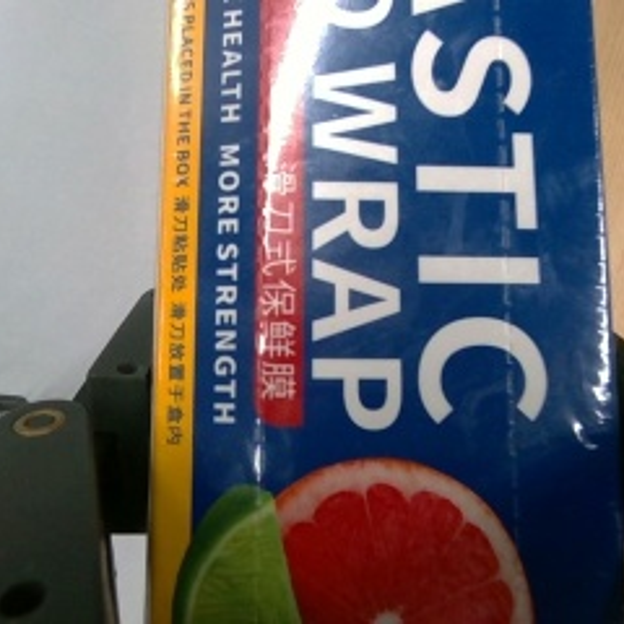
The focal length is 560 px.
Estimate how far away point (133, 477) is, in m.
0.076
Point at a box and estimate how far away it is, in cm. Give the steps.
Position in the image: (386, 487)
Opposite edges: (157, 312), (607, 312)
Size in pixels = 607 - 157 = 450 px
Actual size ≈ 5.6 cm
Distance = focal length × actual size / size in pixels = 560 × 5.6 / 450 = 7.0 cm
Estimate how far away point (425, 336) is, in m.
0.068
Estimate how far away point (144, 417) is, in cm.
7.6
